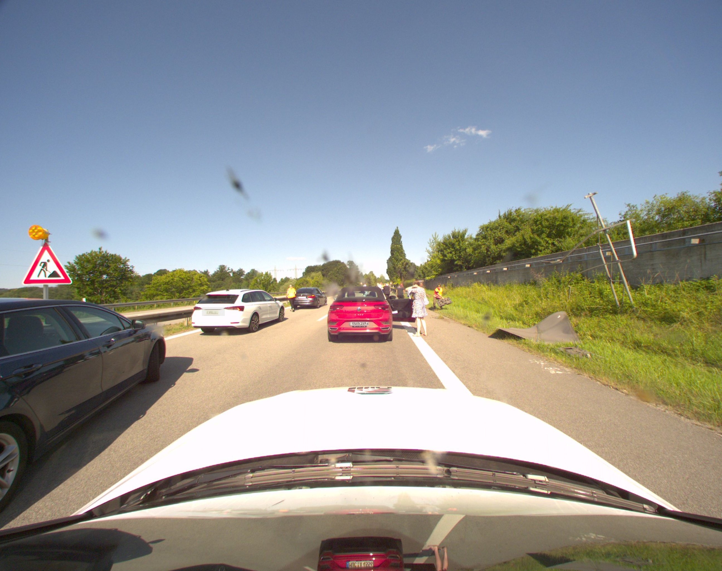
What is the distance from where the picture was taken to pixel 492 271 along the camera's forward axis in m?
19.4

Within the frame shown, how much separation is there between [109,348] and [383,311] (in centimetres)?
521

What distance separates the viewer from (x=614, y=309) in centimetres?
811

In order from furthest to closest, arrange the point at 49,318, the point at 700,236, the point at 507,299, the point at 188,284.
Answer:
the point at 188,284 → the point at 507,299 → the point at 700,236 → the point at 49,318

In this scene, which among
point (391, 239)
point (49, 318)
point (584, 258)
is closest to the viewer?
point (49, 318)

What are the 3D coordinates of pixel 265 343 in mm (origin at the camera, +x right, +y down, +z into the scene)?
(-2758, 1603, 7433)

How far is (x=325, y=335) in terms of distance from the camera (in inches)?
331

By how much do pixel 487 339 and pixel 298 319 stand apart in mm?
8487

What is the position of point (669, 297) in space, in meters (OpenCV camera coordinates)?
(7.79, 0.34, 6.93)

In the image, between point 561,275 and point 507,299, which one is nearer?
point 561,275

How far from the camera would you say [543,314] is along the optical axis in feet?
33.9

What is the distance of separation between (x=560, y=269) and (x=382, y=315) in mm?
10182

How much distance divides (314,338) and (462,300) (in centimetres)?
1475

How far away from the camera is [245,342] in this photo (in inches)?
298

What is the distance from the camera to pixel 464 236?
2939cm

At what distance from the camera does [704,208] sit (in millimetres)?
8217

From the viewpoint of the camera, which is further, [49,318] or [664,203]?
[664,203]

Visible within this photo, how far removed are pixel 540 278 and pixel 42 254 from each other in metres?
17.1

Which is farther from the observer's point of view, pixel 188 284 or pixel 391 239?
pixel 391 239

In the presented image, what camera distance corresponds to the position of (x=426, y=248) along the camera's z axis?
143ft

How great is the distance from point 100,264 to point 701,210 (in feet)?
149

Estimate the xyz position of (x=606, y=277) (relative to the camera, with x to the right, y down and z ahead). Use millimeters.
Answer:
(8872, -240, 9964)

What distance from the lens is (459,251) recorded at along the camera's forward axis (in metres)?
30.3
